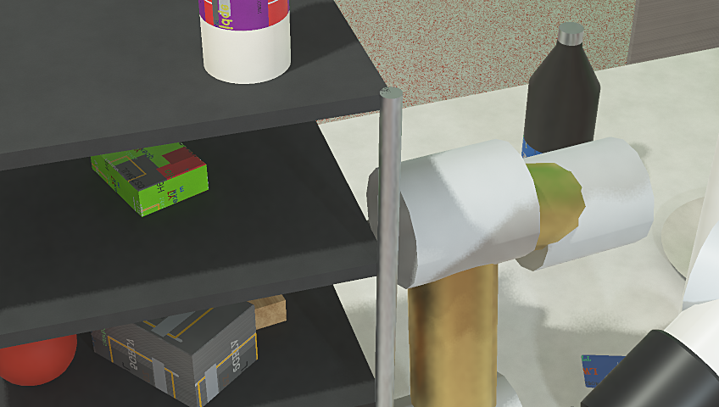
(1) distance camera the box seen at [153, 175]
Use metres.
Solution: 0.939
(2) Find the depth of point [621, 295]. Use metres.
Solution: 1.546
(3) Which has the lower depth value, point [585, 376] or point [248, 152]?
Solution: point [248, 152]
(4) Please report how much more distance separates the camera from point [574, 391] than from point [565, 202]. Use metres.
Solution: 0.362
(5) Tell me the distance between the box seen at [153, 175] and point [479, 225]. Use metres.
Solution: 0.256
(6) distance camera point [334, 54]
Use metres.
Solution: 0.852
(7) Give the depth of point [479, 225] relative to the camera. Use metres.
Solution: 0.958
